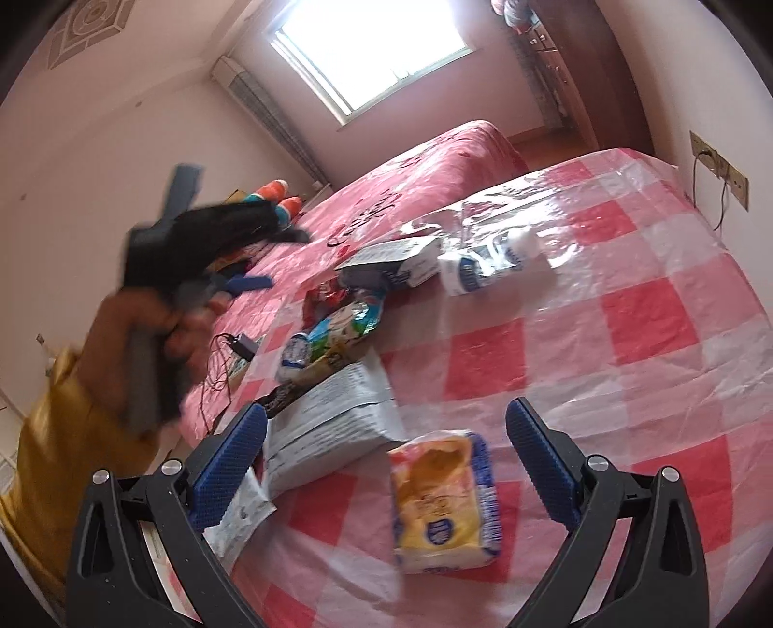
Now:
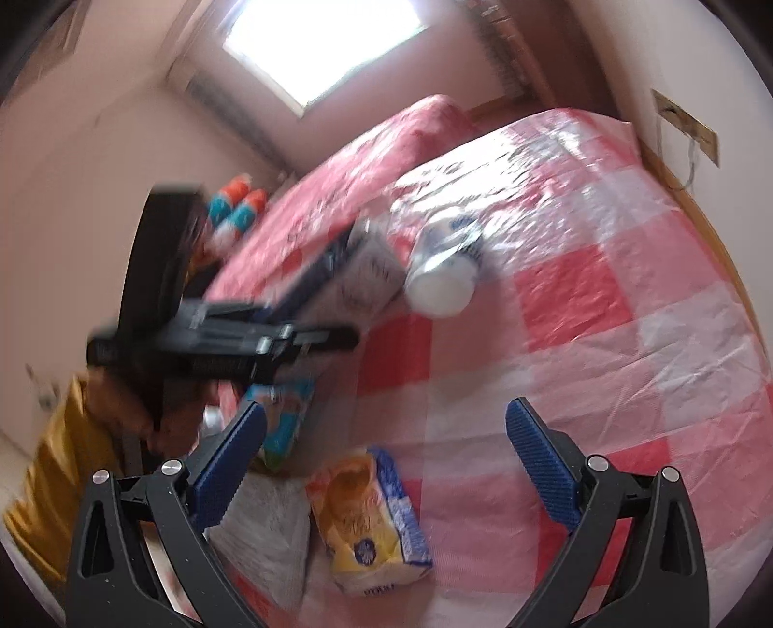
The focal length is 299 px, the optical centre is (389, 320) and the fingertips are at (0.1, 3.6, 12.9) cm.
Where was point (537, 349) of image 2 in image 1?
[624, 363]
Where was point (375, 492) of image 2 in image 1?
[466, 476]
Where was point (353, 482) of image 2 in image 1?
[442, 462]
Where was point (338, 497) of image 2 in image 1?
[423, 473]
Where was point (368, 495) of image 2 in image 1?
[456, 478]
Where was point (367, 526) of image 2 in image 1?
[449, 507]
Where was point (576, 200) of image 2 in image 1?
[647, 236]
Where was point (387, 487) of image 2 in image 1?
[478, 474]
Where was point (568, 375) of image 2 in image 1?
[652, 385]
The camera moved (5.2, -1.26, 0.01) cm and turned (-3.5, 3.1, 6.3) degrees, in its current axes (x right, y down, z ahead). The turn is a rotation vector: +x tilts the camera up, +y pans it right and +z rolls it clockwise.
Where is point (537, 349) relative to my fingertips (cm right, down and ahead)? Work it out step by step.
Same point in image 1: (624, 363)
Lens distortion: too large to triangulate
Estimated depth ~ 13.1 cm
Right of the camera ~ 7.2 cm
Down from the camera ~ 1.4 cm
From the fingertips = (right, down, depth) - fingertips = (7.2, 1.4, 13.1) - (0.1, 3.6, 12.9) = (7.1, -2.2, 0.2) cm
Between the fingers? no
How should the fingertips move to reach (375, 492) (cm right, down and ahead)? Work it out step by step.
Same point in image 1: (466, 476)
Lens distortion: too large to triangulate
Estimated depth ~ 12.7 cm
Right of the camera ~ -0.7 cm
Down from the camera ~ 8.3 cm
From the fingertips = (right, down, depth) - fingertips = (-0.7, 8.3, 12.7) - (0.1, 3.6, 12.9) = (-0.8, 4.7, -0.2) cm
Between the fingers? no
